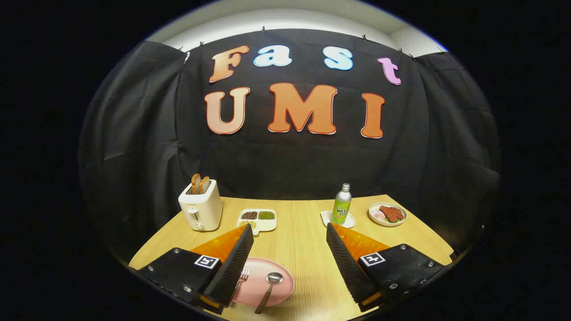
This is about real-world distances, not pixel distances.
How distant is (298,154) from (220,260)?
0.750 meters

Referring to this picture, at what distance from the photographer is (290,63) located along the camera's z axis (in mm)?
627

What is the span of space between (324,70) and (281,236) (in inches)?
37.82

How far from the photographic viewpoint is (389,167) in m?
0.796

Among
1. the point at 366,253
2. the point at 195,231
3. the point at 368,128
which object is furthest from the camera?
the point at 368,128

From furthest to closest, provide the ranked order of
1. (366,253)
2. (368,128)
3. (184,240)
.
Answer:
(368,128) > (184,240) > (366,253)

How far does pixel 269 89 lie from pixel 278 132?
0.285m

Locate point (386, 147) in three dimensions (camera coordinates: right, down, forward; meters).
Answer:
(0.608, -0.136, 0.761)

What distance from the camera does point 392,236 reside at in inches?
15.51

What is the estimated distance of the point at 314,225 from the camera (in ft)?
1.770

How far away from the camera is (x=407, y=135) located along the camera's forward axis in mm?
723

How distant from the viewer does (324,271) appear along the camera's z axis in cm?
29.9

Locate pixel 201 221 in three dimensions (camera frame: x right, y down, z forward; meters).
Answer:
(-0.315, 0.228, 0.424)

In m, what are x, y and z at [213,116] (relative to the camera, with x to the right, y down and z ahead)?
(-0.451, -0.345, 0.747)

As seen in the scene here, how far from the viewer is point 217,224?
0.477 metres

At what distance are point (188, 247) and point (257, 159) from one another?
632mm

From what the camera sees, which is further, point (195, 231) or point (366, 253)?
point (195, 231)

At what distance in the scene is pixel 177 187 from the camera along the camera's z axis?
807 millimetres

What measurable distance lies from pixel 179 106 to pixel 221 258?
1.099 meters

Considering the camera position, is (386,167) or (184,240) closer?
(184,240)

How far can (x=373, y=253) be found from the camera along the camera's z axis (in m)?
0.066

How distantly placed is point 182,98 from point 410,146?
1.607 m

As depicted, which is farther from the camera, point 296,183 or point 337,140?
point 296,183
